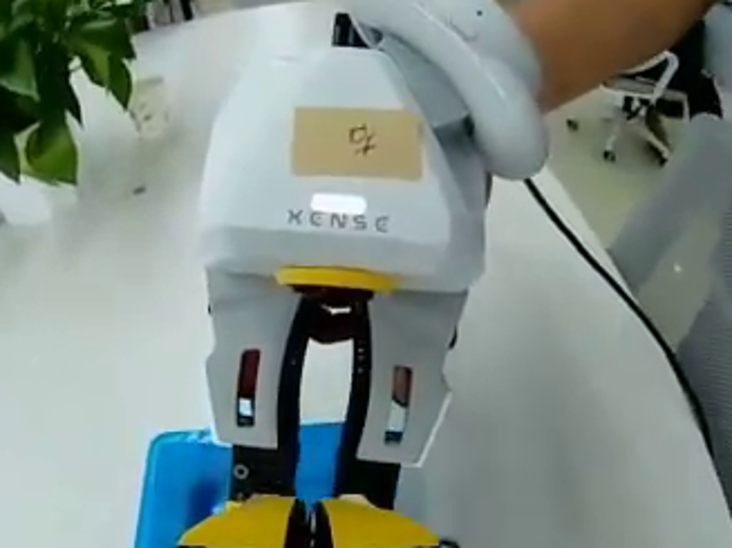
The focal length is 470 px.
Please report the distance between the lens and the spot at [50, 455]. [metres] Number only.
0.264

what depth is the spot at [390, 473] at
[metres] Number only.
0.151

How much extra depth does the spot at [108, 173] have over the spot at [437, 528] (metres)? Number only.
0.332

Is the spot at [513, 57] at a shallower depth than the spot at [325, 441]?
yes

